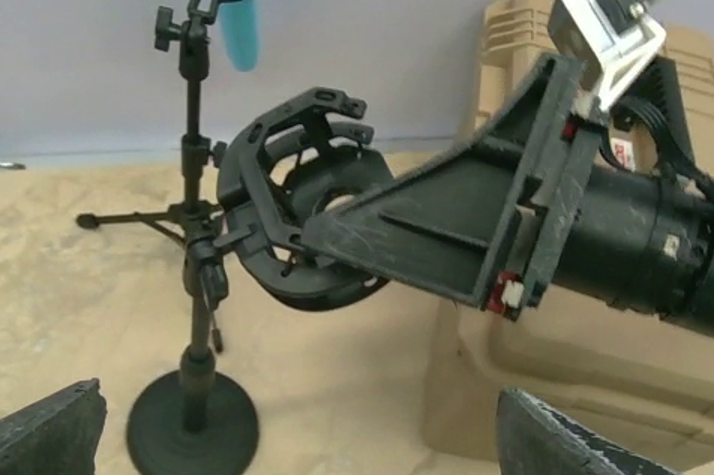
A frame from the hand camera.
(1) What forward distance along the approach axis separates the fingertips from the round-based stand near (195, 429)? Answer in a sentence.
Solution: Projected onto the approach axis, the distance from the fingertips to the round-based stand near (195, 429) comes to 18.8 cm.
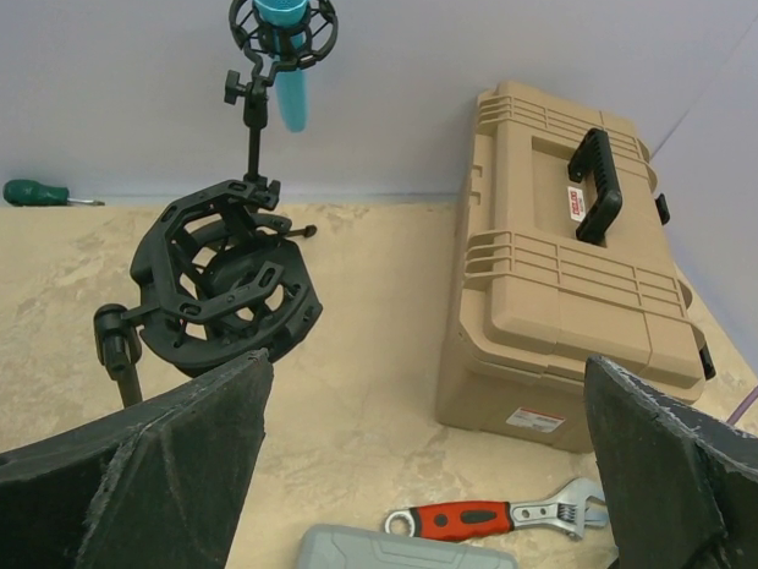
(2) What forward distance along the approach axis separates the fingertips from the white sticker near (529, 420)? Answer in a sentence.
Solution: Projected onto the approach axis, the distance from the fingertips to the white sticker near (529, 420) comes to 18.4 cm.
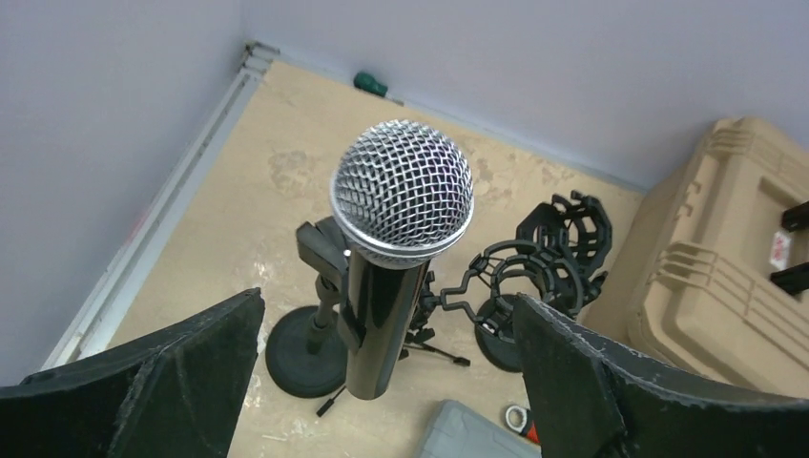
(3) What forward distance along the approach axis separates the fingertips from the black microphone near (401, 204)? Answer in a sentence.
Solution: Projected onto the approach axis, the distance from the fingertips to the black microphone near (401, 204) comes to 1.2 cm.
